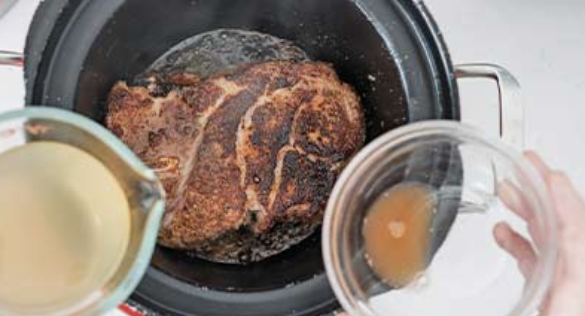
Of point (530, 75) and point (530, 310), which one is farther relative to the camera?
point (530, 75)

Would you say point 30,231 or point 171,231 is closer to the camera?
point 30,231

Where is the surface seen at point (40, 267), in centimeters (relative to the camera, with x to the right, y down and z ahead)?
(-17, 7, 58)

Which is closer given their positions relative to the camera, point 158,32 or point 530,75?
point 158,32

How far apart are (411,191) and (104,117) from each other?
0.83 ft

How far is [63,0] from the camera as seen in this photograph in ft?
2.08

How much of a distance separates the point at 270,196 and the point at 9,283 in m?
0.23

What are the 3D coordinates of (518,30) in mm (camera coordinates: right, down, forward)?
(232, -131, 919)

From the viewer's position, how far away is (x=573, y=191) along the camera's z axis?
2.06 ft

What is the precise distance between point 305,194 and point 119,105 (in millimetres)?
169

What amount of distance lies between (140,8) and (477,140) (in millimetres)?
280

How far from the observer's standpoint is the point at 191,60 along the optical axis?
0.78 m

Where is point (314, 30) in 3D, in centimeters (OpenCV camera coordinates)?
(2, -11, 76)

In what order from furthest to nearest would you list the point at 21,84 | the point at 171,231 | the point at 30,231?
the point at 21,84 → the point at 171,231 → the point at 30,231

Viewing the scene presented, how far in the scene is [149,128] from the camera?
0.71m

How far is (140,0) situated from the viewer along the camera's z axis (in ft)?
2.24

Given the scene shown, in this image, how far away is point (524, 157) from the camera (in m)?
0.65

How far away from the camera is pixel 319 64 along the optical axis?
753mm

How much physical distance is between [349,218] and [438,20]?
0.34m

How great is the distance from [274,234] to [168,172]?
0.35 feet

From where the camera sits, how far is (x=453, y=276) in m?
0.69

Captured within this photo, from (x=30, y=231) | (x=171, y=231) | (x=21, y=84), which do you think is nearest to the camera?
(x=30, y=231)

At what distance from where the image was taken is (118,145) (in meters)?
0.57
